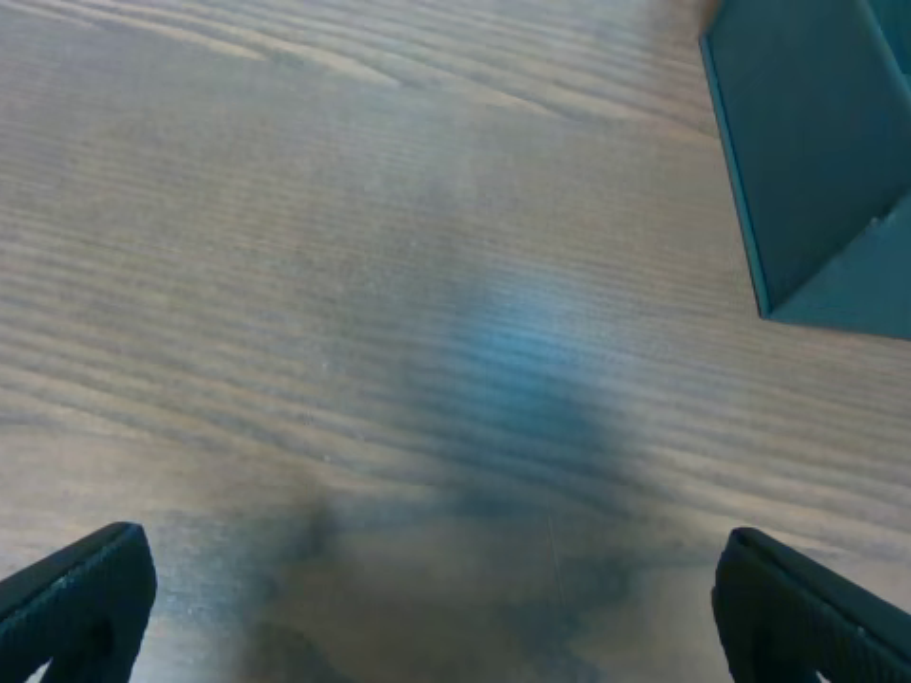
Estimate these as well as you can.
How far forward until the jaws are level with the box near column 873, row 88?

13.8cm

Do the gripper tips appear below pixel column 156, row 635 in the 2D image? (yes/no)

no

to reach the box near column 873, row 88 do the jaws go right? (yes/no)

yes

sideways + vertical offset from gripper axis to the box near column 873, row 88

14.1cm to the right; 6.0cm up

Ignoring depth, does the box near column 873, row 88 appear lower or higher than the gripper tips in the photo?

higher

